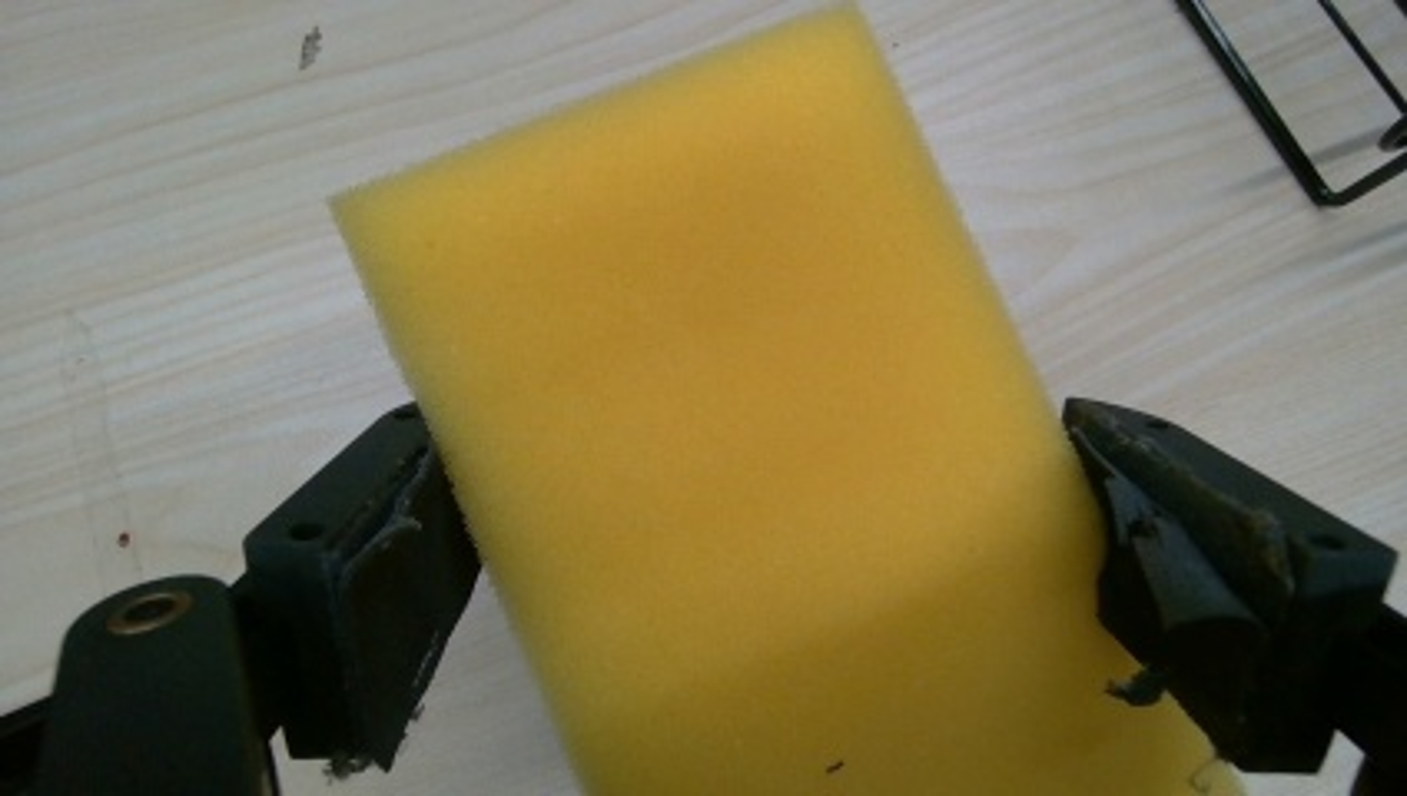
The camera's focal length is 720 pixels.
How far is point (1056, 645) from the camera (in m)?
0.080
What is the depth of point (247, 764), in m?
0.047
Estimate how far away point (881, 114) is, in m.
0.084
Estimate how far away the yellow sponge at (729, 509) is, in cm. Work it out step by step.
Real span ≈ 6.6 cm
Opposite edges: (509, 606), (1035, 375)
Span in the image = sqrt((1035 - 509)^2 + (606 - 375)^2) = 574 px
Distance = focal length * real span / span in the image = 720 * 6.6 / 574 = 8.3 cm
